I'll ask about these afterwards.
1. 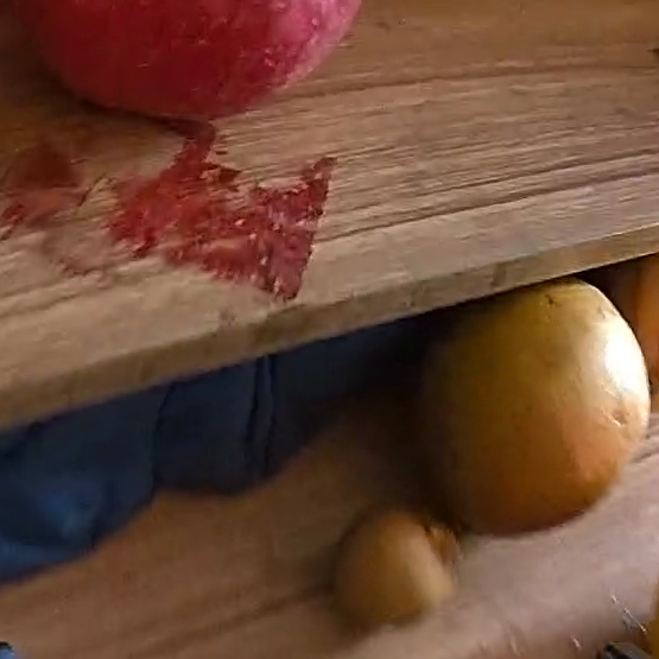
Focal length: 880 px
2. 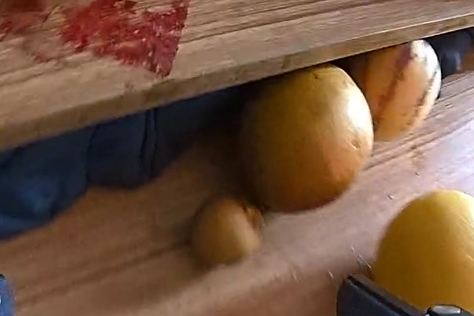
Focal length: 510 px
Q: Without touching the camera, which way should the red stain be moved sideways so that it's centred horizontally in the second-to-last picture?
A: Right.
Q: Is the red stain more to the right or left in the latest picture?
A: Left.
